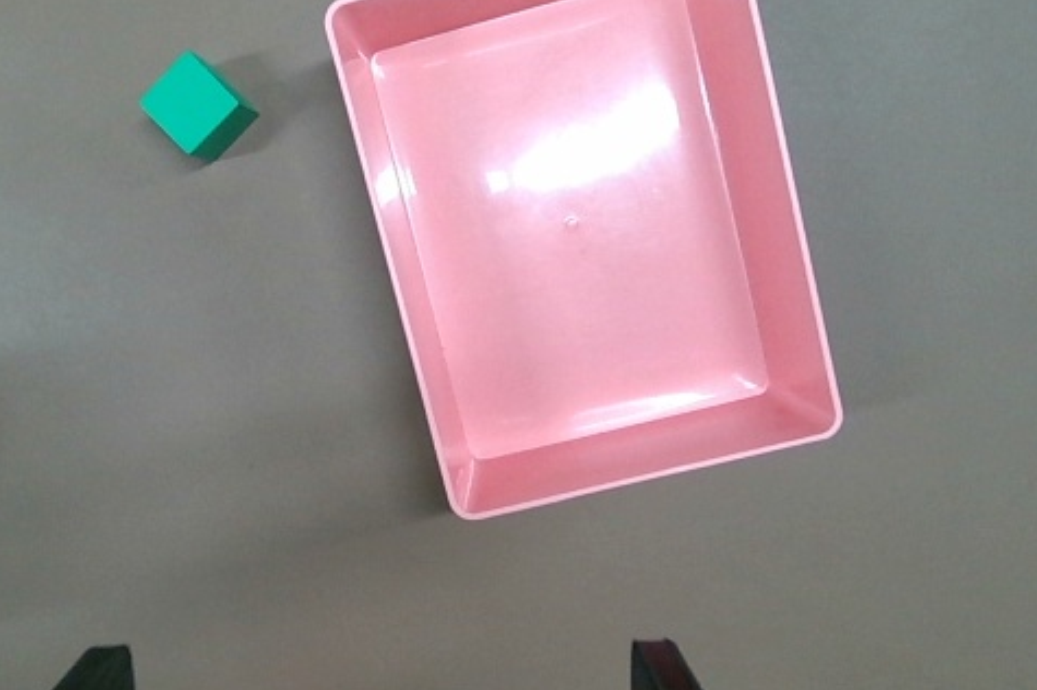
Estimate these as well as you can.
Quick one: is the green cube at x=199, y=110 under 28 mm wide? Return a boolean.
False

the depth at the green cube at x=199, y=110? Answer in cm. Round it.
About 55 cm

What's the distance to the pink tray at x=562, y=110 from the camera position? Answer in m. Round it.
About 0.58 m

